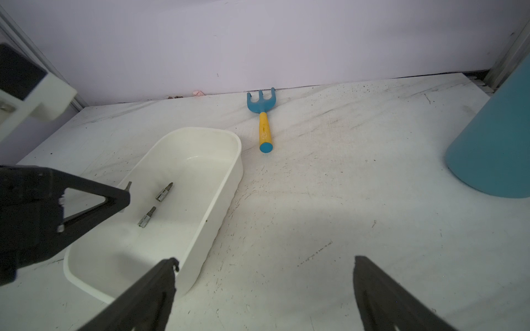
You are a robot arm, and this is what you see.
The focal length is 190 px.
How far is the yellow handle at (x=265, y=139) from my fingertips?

27.4cm

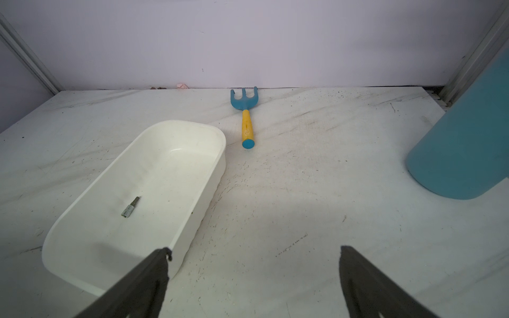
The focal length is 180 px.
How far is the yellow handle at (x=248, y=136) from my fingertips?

27.8cm

